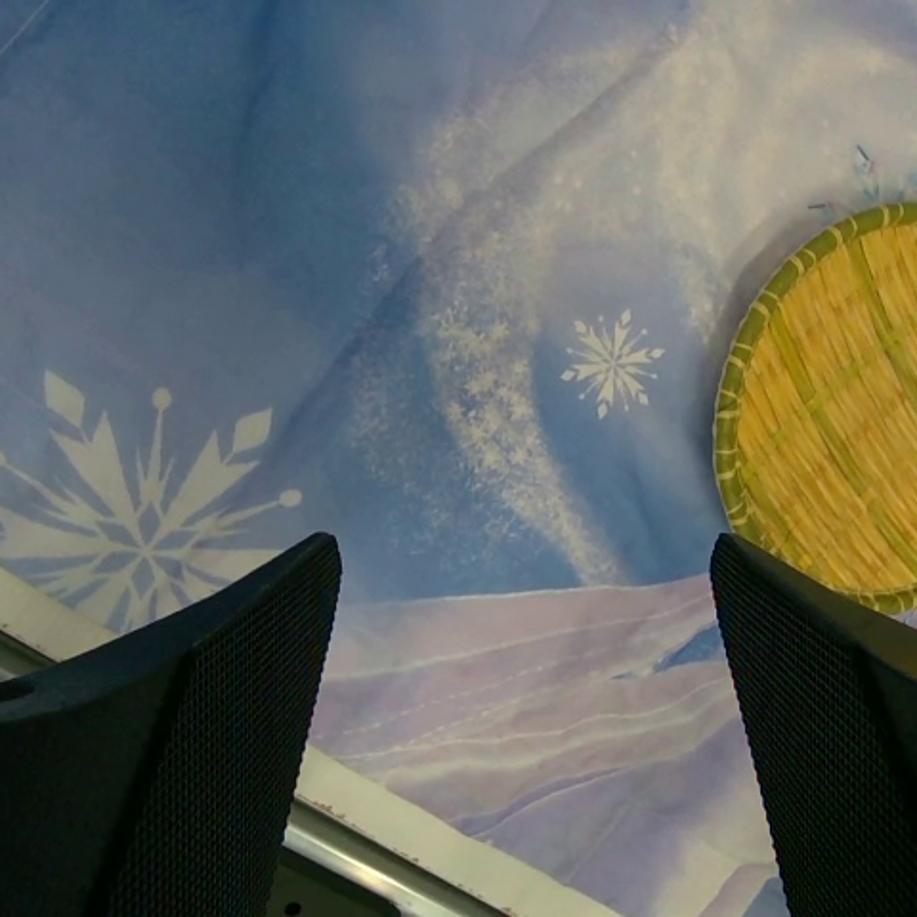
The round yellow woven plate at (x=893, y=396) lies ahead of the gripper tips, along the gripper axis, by 5.9 in.
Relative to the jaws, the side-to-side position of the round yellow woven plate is 6.3 in right.
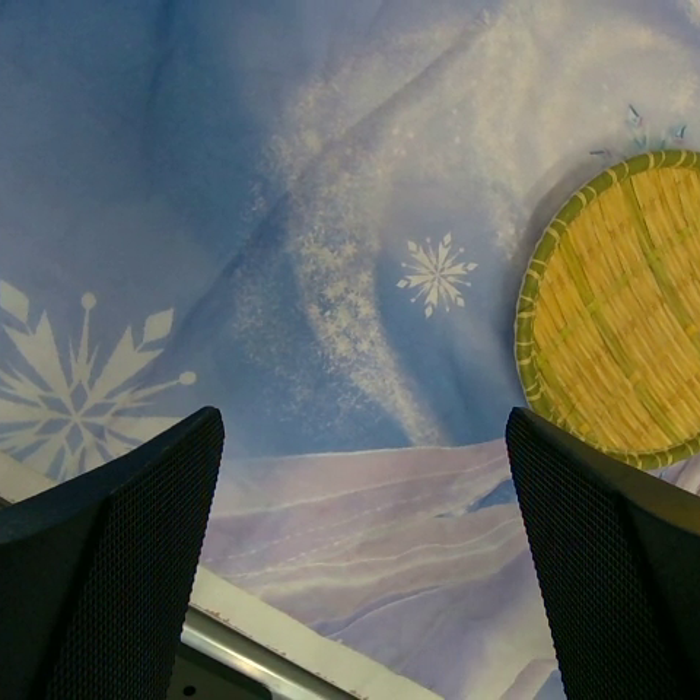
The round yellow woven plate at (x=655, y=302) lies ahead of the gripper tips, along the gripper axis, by 5.8 in.
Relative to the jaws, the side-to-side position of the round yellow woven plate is 6.4 in right.
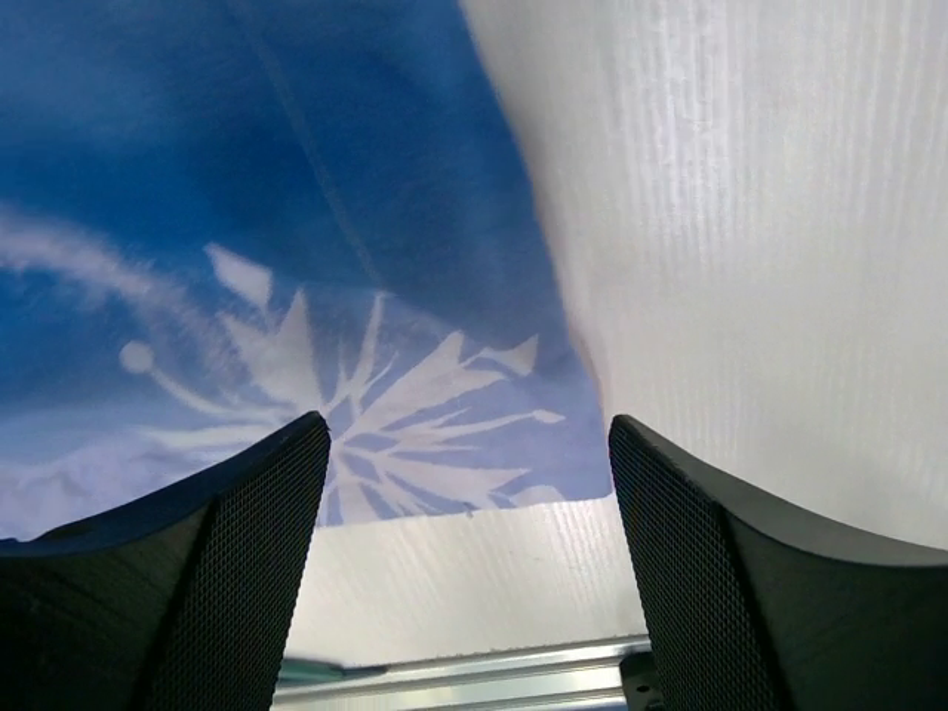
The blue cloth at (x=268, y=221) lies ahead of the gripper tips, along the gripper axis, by 2.1 in.
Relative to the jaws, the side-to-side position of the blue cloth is 2.2 in left.
